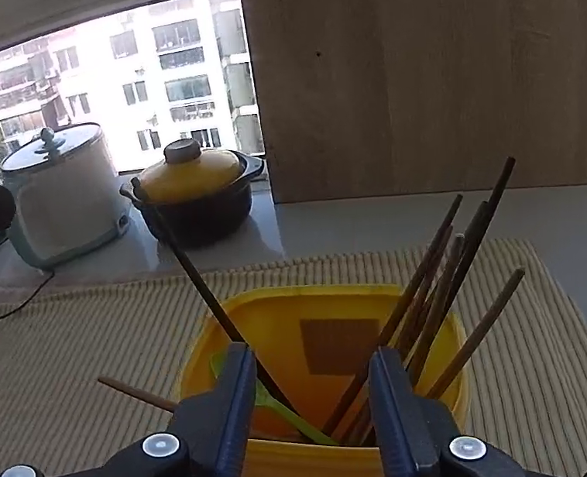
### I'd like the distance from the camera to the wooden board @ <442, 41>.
546 millimeters

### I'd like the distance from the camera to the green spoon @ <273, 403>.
273 millimeters

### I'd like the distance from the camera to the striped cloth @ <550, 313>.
413 millimeters

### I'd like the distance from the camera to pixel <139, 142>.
781 millimeters

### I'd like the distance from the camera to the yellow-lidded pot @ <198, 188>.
576 millimeters

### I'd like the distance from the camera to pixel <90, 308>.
524 millimeters

